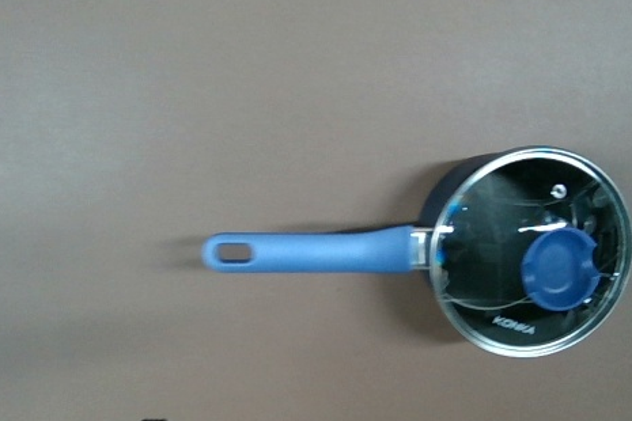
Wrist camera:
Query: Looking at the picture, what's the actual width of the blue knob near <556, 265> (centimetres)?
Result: 5.7 cm
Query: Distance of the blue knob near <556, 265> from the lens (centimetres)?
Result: 38.2 cm
